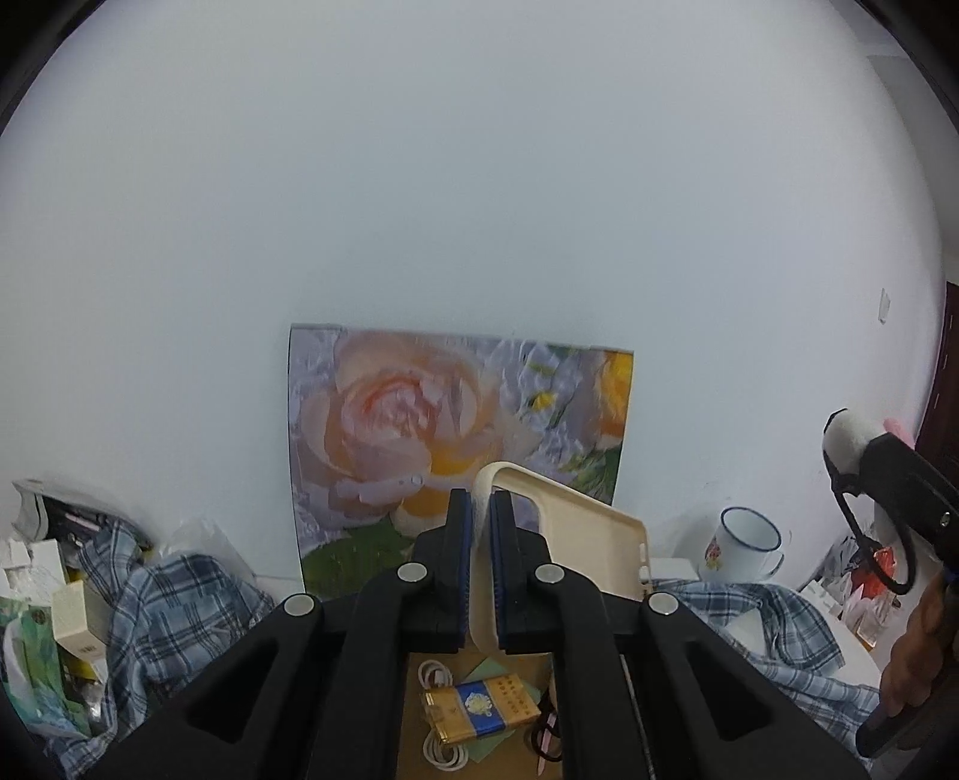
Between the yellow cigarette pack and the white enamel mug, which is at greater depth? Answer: the white enamel mug
